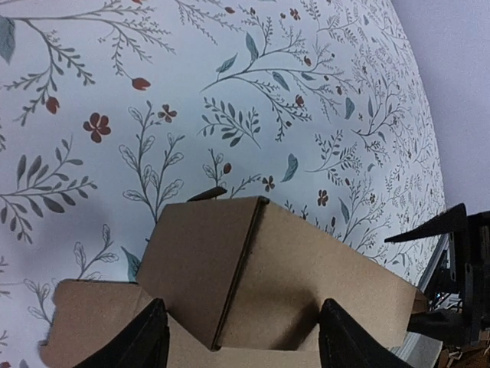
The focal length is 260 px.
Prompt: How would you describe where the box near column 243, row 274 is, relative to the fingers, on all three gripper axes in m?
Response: 0.000 metres to the left / 0.027 metres up / 0.003 metres back

